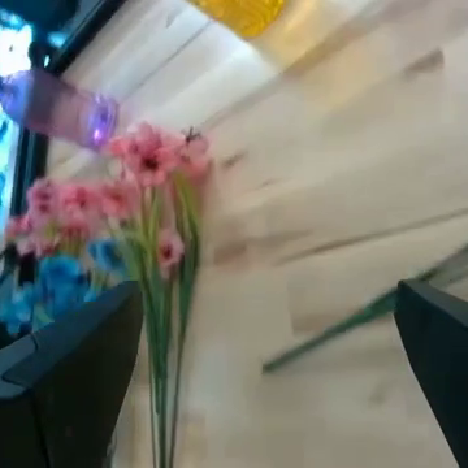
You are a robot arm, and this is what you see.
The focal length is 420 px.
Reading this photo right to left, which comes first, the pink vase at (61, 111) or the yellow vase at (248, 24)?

The yellow vase.

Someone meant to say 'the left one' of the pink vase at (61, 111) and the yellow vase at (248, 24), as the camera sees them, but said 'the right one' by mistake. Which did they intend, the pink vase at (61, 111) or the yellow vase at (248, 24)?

The pink vase.

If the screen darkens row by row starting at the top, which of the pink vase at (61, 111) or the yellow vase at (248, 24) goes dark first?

The yellow vase.

